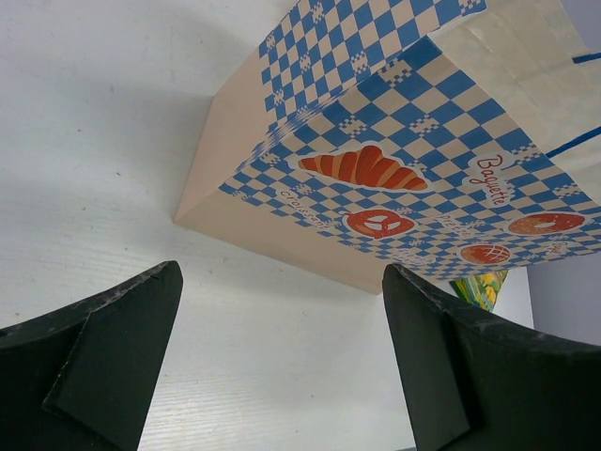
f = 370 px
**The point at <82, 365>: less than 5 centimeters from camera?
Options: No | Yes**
No

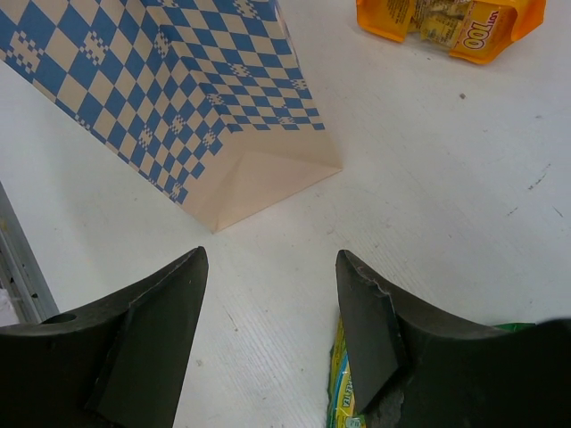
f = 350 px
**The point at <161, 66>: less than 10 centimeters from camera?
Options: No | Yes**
No

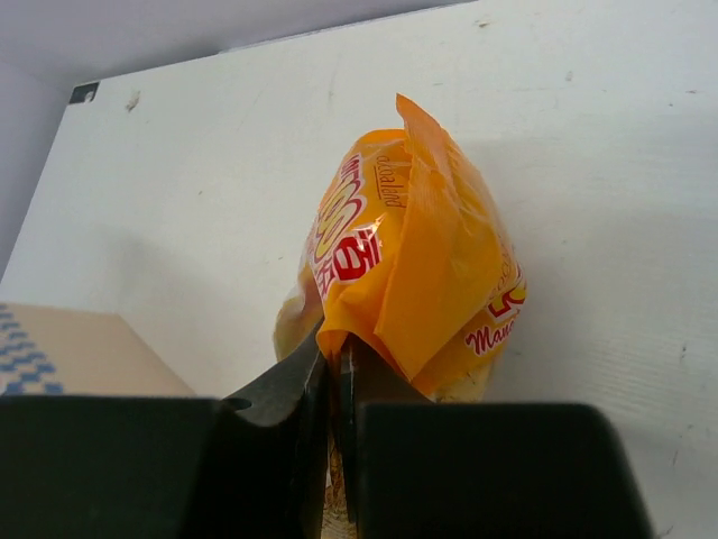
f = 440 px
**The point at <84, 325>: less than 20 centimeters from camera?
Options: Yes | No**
No

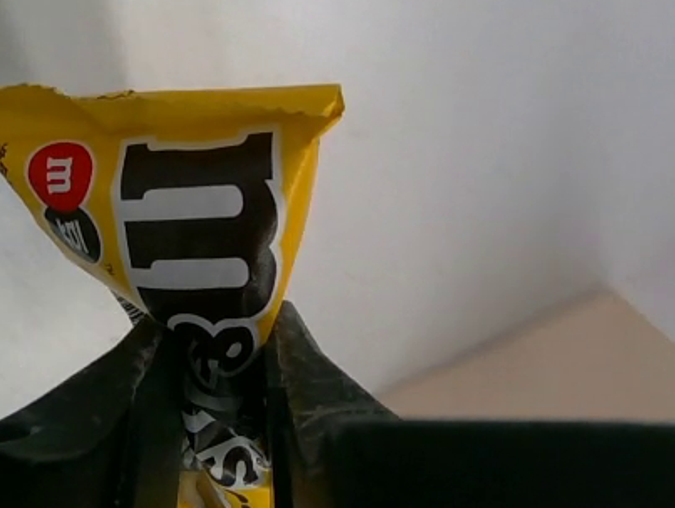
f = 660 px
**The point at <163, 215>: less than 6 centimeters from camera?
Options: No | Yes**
No

